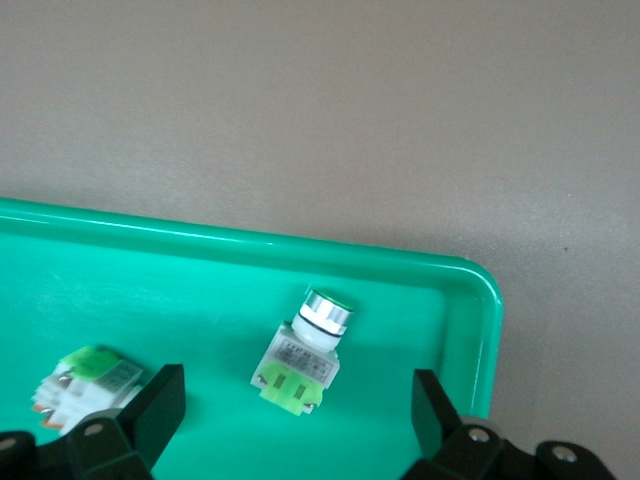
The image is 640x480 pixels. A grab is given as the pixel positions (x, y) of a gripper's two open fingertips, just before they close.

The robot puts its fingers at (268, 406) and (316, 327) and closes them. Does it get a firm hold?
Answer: No

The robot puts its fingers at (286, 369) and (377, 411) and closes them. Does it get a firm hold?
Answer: No

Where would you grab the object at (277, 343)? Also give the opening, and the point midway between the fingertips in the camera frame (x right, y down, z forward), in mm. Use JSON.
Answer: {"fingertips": [[261, 317], [350, 365]], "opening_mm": 59, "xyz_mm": [-10, 57, 225]}

